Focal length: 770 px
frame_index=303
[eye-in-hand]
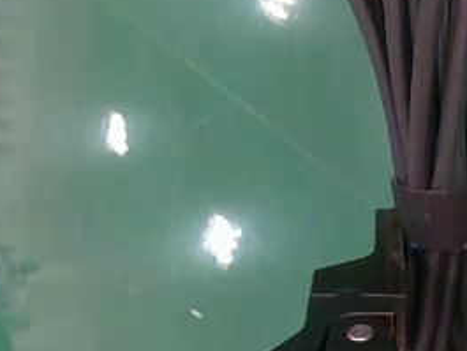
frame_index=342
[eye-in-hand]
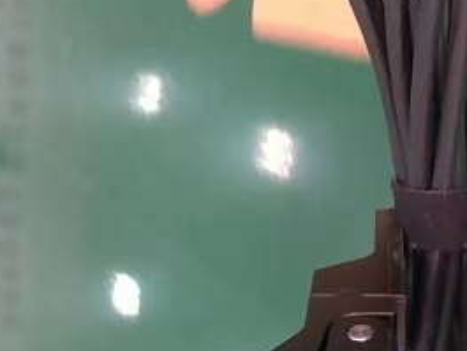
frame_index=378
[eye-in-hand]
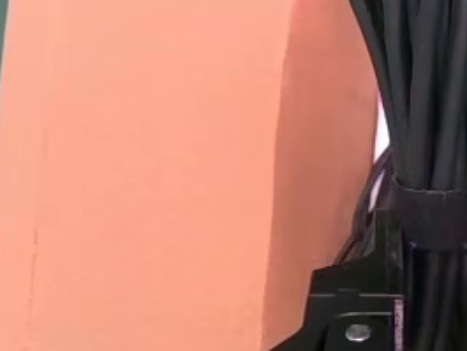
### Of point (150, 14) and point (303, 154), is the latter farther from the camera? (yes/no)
No.

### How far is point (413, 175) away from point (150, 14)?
Around 243 millimeters.

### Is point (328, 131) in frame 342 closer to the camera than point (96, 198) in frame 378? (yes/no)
No.

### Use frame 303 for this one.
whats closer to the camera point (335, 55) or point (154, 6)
Point (335, 55).

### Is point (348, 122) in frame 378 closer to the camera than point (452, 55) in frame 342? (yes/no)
No.

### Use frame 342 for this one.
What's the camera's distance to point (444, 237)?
Around 146 millimeters.

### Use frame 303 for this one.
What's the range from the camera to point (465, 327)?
Around 151 millimeters.

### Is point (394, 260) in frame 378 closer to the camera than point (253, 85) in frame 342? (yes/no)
Yes.

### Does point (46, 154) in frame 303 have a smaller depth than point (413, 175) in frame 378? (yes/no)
No.

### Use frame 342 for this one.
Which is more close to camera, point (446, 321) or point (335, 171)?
Point (446, 321).

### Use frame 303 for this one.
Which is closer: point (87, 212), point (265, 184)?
Point (265, 184).

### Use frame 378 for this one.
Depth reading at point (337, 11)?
Around 299 millimeters.

